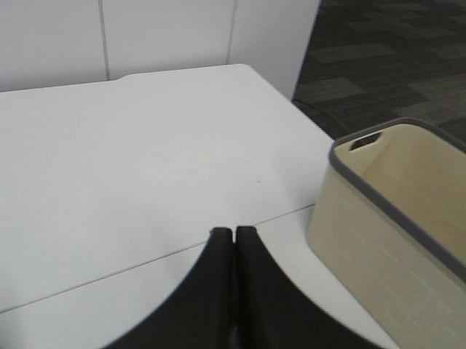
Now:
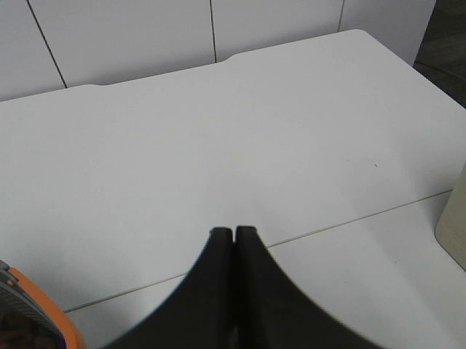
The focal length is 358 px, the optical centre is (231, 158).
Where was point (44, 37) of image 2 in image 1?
out of view
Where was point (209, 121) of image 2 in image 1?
[98, 138]
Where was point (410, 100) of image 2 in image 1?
[287, 127]
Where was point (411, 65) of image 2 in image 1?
[290, 99]
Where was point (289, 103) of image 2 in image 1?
[182, 124]
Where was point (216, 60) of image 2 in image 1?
[108, 78]
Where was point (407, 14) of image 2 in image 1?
[285, 55]
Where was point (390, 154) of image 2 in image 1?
[270, 172]
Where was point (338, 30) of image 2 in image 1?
[226, 62]
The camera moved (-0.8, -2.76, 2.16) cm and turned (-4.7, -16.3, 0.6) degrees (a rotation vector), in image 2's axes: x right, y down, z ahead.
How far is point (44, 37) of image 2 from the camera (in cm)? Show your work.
In image 1: out of view, so can't triangulate
Depth by eye ≈ 84.7 cm
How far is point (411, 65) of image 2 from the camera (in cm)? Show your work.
In image 1: (290, 99)
Lens distortion: small
With the camera's turn undone = (290, 99) rotated by (4.7, 16.3, -0.6) degrees = (404, 60)
Disparity in x = 404 - 411 = -7 px, too small to triangulate
Depth by eye ≈ 141.8 cm
